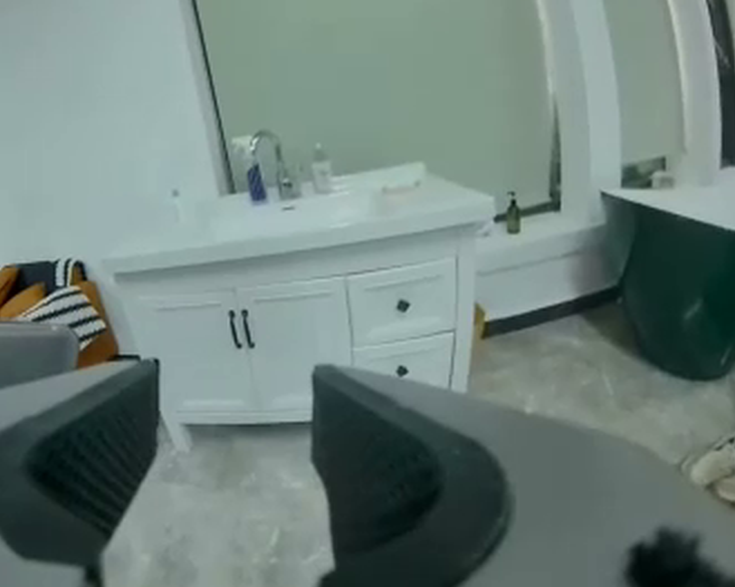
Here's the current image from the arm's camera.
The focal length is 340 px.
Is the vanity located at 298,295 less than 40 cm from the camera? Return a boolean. False
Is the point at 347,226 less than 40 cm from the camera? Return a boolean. False
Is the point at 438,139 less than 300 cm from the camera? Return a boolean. True
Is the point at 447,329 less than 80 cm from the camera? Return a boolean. False
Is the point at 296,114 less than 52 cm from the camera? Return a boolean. False
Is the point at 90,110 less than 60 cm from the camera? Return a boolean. False
